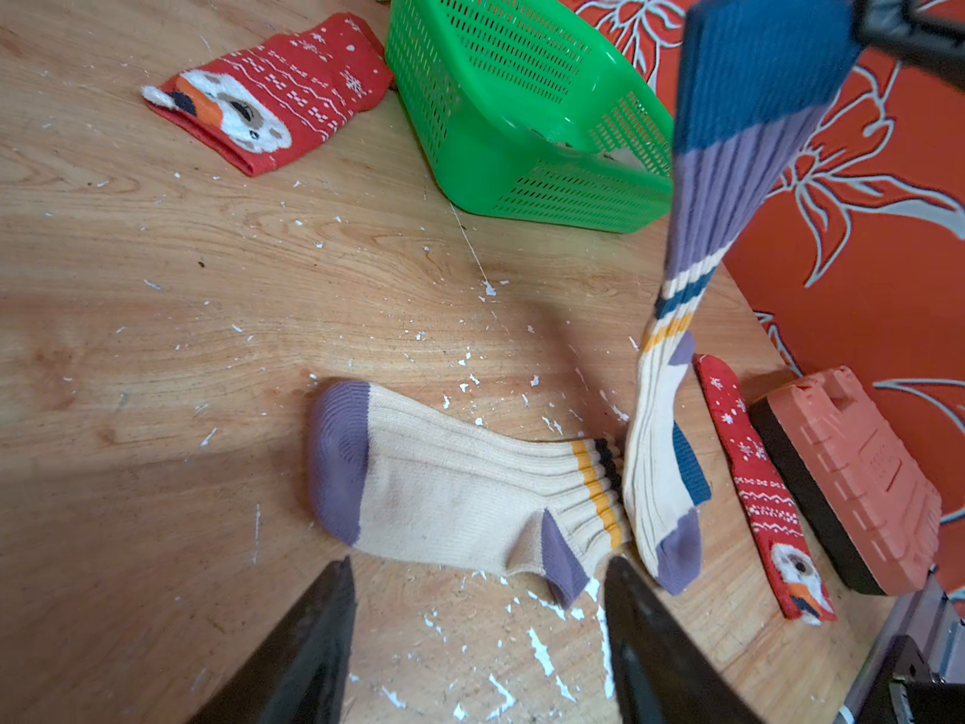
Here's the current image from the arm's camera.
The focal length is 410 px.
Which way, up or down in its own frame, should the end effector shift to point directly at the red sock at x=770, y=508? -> Move down.
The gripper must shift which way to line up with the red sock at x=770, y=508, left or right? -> Right, I think.
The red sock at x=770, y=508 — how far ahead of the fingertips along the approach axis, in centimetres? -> About 21.0 centimetres, forward only.
